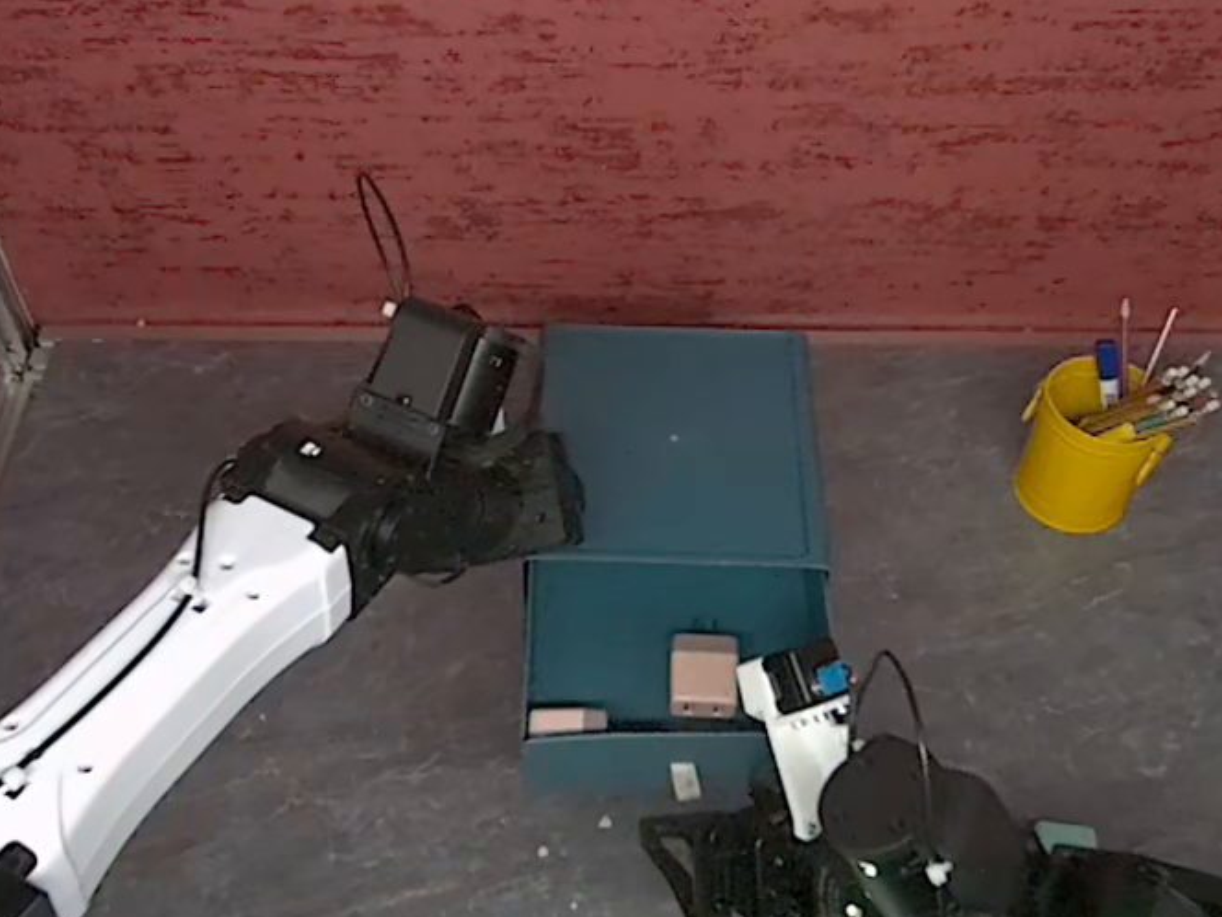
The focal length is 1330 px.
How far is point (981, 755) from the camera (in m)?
0.98
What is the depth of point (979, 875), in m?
0.54
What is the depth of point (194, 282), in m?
1.22
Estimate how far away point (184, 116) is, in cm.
108.5
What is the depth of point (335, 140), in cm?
110.4
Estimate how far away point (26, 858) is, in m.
0.44
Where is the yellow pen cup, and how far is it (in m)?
(1075, 477), 1.059 m
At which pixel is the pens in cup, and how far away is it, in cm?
(1156, 393), 97.3 cm
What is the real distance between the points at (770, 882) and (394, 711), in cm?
41.6
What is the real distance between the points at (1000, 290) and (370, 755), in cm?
70.7
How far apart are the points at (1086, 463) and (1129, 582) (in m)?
0.11
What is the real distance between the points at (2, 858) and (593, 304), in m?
0.88
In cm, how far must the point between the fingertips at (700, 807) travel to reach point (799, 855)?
10.6
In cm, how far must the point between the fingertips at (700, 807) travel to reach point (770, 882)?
10.6
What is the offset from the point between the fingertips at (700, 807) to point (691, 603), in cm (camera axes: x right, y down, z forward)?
0.4, -10.2, 11.9
